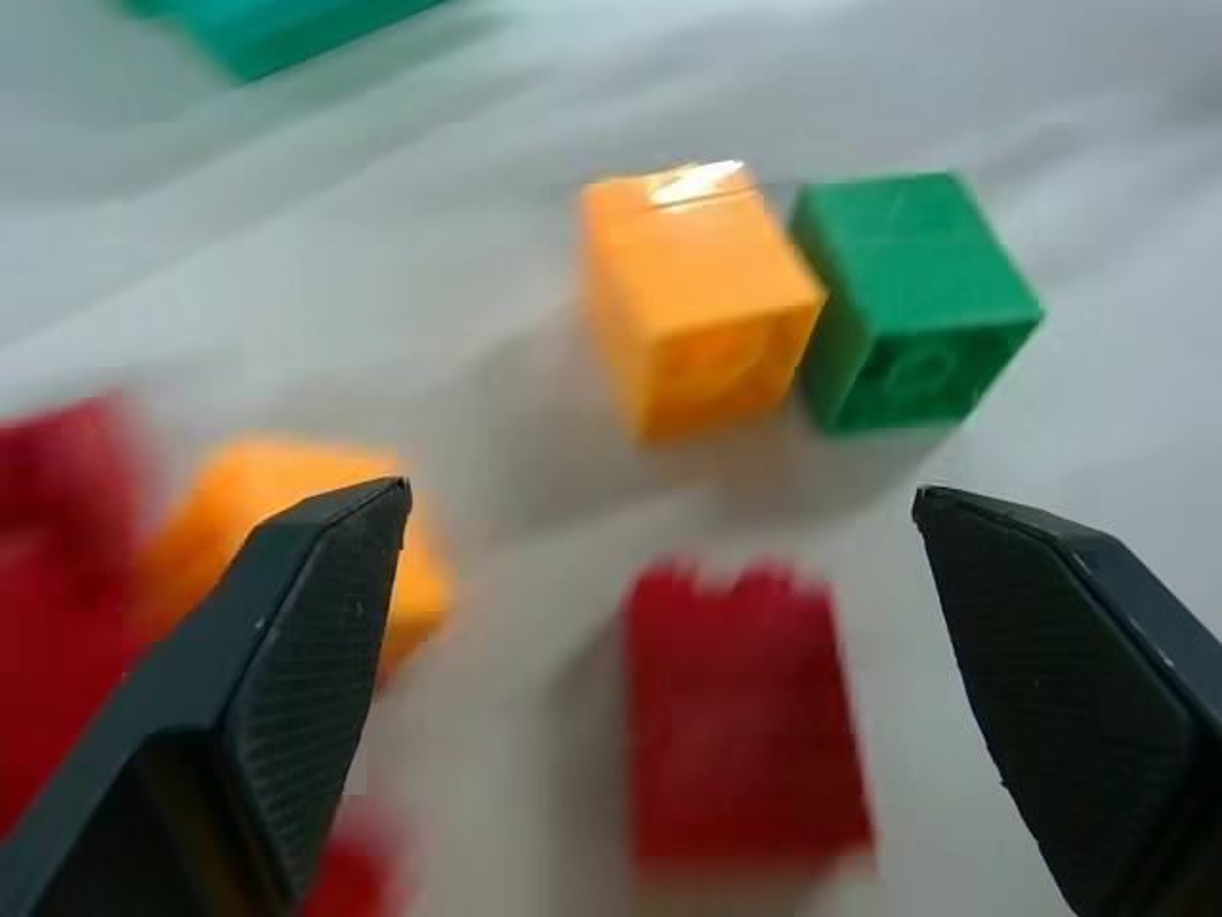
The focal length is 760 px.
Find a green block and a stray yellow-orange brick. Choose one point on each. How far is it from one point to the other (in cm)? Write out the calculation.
Green block: at (930, 310), depth ≈ 13.8 cm
Stray yellow-orange brick: at (701, 297), depth ≈ 13.8 cm
Gap across the image ≈ 4.2 cm
Depth gap = 13.8 - 13.8 = 0.0 cm
Distance = sqrt(gap across the image^2 + depth gap^2) = sqrt(4.2^2 + 0.0^2) = 4.2 cm
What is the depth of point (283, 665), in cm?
6.4
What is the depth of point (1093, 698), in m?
0.07
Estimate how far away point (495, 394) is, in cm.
15.8
